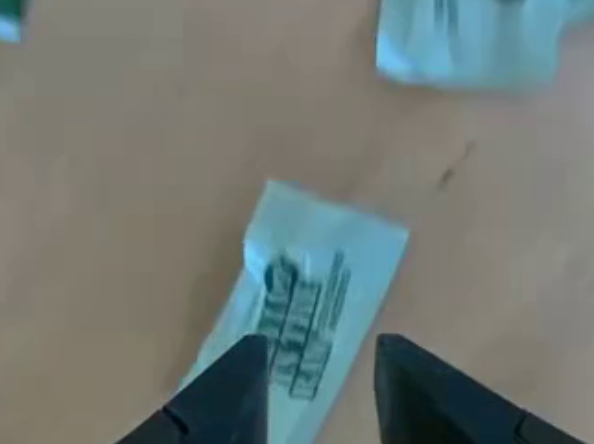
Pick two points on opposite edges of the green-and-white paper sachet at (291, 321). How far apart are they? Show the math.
Actual size ≈ 3.2 cm
Endpoints: (231, 296), (356, 349)
Size in pixels = √((356 - 231)² + (349 - 296)²) = 136 px
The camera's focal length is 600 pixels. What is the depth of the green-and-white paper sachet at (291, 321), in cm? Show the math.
Depth = focal length × actual size / size in pixels = 600 × 3.2 / 136 = 14.1 cm
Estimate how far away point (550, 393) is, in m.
0.139
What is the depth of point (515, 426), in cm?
7.0
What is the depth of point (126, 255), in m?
0.141
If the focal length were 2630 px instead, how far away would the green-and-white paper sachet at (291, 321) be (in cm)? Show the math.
Depth = focal length × actual size / size in pixels = 2630 × 3.2 / 136 = 61.9 cm
